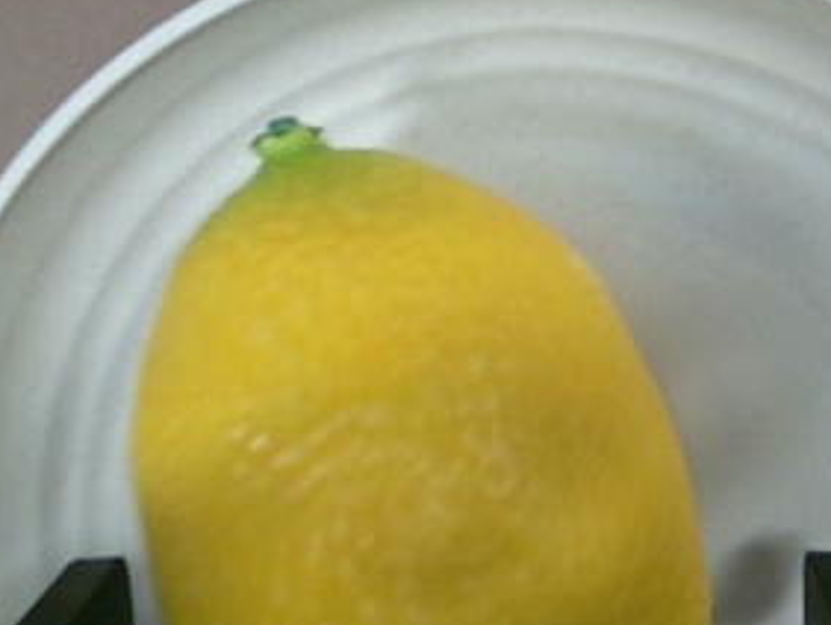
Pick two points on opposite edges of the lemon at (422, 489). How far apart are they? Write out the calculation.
Real size ≈ 6.4 cm
Edges: (137, 489), (693, 489)
Apparent size = 693 - 137 = 556 px
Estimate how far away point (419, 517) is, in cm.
11.5
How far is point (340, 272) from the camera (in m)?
0.124
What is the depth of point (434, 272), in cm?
12.5
